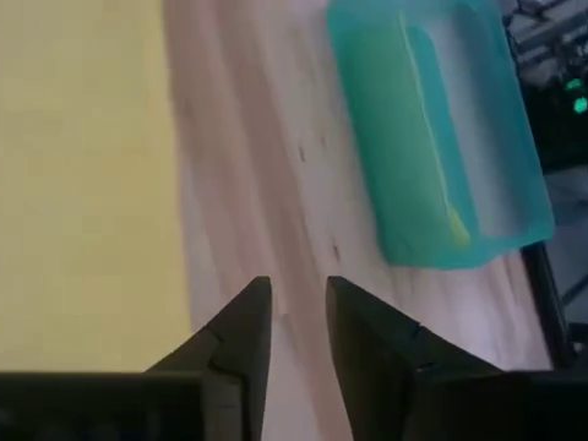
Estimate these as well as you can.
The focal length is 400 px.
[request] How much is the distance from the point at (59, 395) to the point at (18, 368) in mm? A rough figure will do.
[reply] 174 mm
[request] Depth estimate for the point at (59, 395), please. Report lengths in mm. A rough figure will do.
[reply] 33 mm
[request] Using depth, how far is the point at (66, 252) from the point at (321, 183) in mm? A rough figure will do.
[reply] 185 mm
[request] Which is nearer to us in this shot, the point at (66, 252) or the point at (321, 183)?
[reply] the point at (66, 252)
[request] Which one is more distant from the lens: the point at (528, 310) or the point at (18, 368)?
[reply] the point at (528, 310)
